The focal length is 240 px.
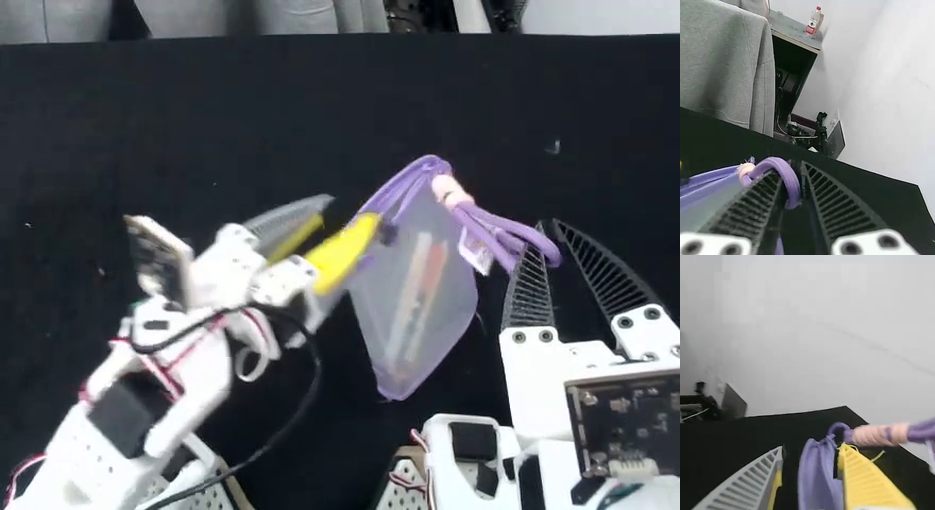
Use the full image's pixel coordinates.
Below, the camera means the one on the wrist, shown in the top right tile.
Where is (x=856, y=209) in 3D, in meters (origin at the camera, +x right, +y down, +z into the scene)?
(0.019, 0.032, 0.092)

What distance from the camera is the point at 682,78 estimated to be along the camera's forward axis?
681 mm

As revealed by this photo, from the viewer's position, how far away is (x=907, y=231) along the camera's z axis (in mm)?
559

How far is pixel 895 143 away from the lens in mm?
949

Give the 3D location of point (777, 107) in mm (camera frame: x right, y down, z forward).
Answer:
(-260, -177, 2072)

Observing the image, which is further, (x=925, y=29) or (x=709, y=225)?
(x=925, y=29)

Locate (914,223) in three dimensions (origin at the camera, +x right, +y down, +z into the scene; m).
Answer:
(0.265, 0.239, 0.592)

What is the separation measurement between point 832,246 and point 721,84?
769mm

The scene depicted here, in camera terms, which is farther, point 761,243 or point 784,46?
point 784,46

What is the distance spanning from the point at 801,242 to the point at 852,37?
1.575m

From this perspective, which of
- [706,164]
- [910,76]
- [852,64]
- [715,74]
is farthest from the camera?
[852,64]

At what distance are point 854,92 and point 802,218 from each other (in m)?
1.219

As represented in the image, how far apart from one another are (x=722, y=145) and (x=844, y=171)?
0.313 meters

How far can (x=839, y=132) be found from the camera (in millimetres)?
1573

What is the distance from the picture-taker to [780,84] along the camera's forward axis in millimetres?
2025

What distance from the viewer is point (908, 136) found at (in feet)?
2.901

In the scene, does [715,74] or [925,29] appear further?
[925,29]

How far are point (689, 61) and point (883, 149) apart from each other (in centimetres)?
78.5

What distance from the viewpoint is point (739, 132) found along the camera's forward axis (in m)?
0.597

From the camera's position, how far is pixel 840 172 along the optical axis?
2.057ft

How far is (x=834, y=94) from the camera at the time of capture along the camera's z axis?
1.927 metres

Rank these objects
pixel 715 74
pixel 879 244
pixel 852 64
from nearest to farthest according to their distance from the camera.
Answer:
pixel 879 244 → pixel 715 74 → pixel 852 64

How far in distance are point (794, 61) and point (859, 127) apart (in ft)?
2.902
